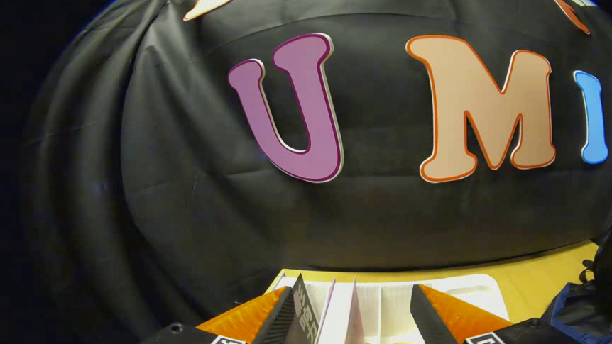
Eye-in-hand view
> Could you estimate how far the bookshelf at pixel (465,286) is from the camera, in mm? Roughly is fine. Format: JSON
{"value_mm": 229}
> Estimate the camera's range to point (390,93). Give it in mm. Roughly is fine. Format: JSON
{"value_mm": 364}
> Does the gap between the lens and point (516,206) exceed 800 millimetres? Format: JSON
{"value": false}
